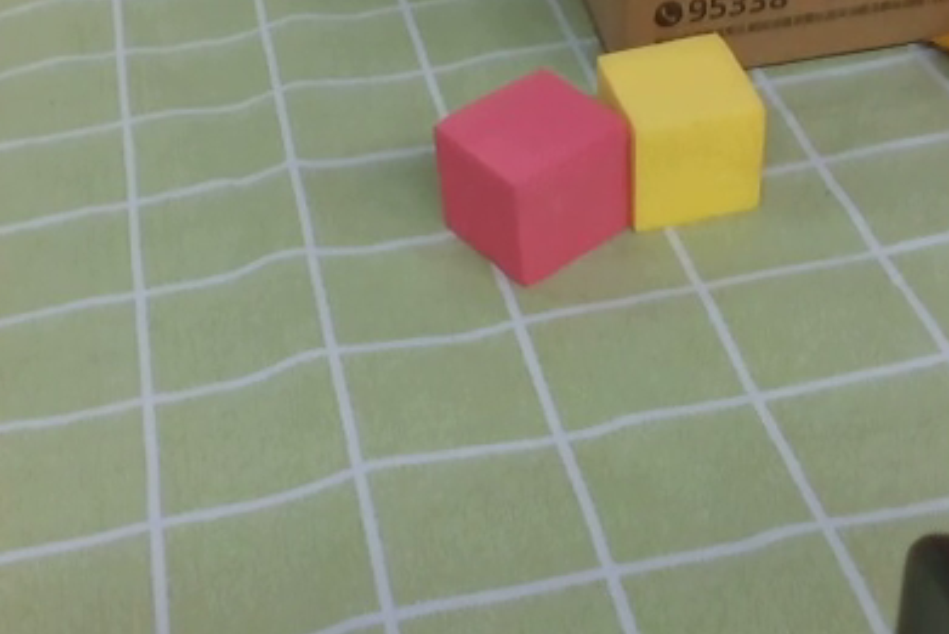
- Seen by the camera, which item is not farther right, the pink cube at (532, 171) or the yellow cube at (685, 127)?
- the pink cube
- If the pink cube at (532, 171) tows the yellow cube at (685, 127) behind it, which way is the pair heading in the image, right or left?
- left
